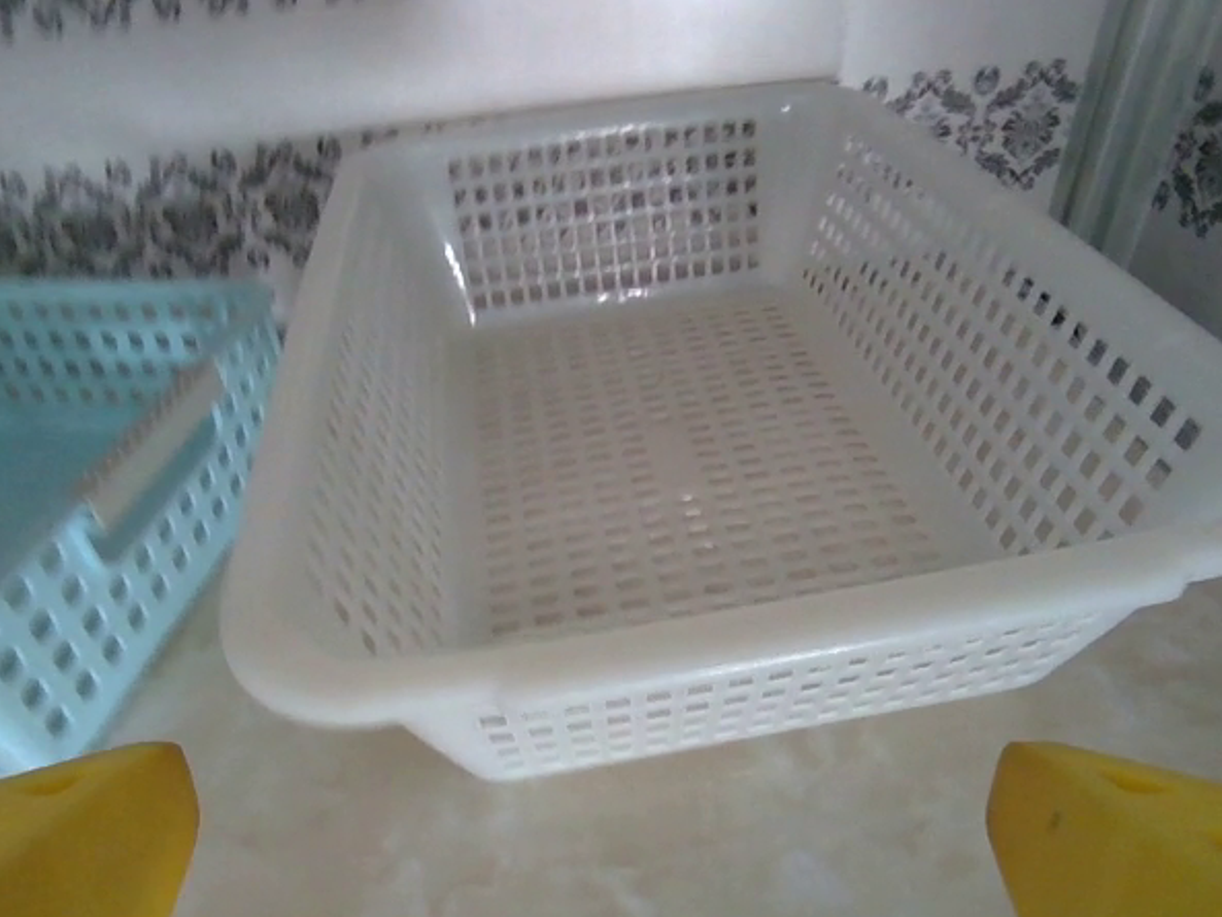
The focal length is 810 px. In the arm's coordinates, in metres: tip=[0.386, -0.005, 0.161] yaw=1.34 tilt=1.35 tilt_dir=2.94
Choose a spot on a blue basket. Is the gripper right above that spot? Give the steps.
Blue basket: pixel (97, 409)
Where the gripper would land: below the image
Gap right in the image ≈ -0.270 m
Gap up in the image ≈ 0.297 m
Image right, in the arm's axes = (cos(yaw), sin(yaw)) = (cos(1.34), sin(1.34)) = (0.229, 0.973)
Image up, in the arm's axes = (-sin(yaw), cos(yaw)) = (-0.973, 0.229)
Move = gap right * image right + gap up * image up = -0.270 * (0.229, 0.973) + 0.297 * (-0.973, 0.229) = (-0.351, -0.195) m
Target = tip + move = (0.386, -0.005) + (-0.351, -0.195) = (0.035, -0.200) m
Distance to move = sqrt((-0.351)^2 + (-0.195)^2) = 0.402 m
Lined up (within 0.02 m)? 0.402 >= 0.02, so no
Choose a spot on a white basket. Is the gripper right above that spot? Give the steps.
White basket: pixel (701, 419)
Where the gripper would land: below the image
Gap right in the image ≈ 0.036 m
Gap up in the image ≈ 0.261 m
Image right, in the arm's axes = (cos(yaw), sin(yaw)) = (cos(1.34), sin(1.34)) = (0.229, 0.973)
Image up, in the arm's axes = (-sin(yaw), cos(yaw)) = (-0.973, 0.229)
Move = gap right * image right + gap up * image up = 0.036 * (0.229, 0.973) + 0.261 * (-0.973, 0.229) = (-0.246, 0.095) m
Target = tip + move = (0.386, -0.005) + (-0.246, 0.095) = (0.140, 0.090) m
Distance to move = sqrt((-0.246)^2 + 0.095^2) = 0.264 m
Lined up (within 0.02 m)? 0.264 >= 0.02, so no
